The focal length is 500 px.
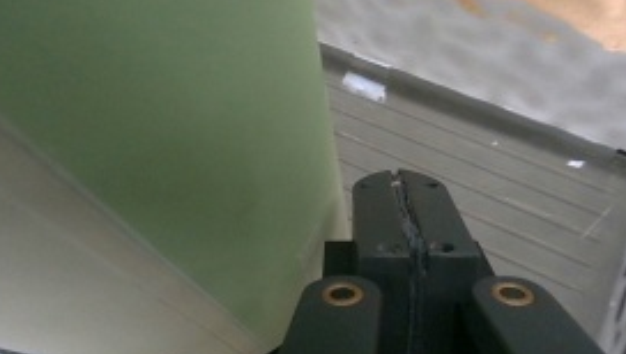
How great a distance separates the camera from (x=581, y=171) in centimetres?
17.9

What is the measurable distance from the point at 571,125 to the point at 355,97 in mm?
85

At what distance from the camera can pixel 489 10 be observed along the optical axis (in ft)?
0.53

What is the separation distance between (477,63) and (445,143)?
0.107ft

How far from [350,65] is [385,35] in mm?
22

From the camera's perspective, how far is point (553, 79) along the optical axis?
171 mm

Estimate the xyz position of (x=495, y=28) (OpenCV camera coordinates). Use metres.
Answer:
(0.063, -0.051, 0.167)

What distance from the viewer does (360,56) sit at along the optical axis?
217 millimetres

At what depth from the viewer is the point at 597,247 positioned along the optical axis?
0.545 ft

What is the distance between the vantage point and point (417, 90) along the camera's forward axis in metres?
0.20

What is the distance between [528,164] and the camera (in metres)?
0.18

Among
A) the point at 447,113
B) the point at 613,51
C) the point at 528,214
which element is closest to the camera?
the point at 613,51

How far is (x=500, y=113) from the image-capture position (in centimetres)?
19.5

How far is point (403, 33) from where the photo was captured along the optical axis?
0.19 meters

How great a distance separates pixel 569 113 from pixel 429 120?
52 millimetres

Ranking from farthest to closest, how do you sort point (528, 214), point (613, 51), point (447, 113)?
1. point (447, 113)
2. point (528, 214)
3. point (613, 51)

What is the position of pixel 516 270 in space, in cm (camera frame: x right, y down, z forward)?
(7.0, 3.2, 16.6)

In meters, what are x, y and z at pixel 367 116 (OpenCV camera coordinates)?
(0.022, -0.025, 0.203)

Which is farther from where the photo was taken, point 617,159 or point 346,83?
point 346,83

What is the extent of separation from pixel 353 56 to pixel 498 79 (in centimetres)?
6.4

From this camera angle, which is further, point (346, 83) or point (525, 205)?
point (346, 83)

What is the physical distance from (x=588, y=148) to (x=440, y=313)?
13.7 cm

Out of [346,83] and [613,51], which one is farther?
[346,83]
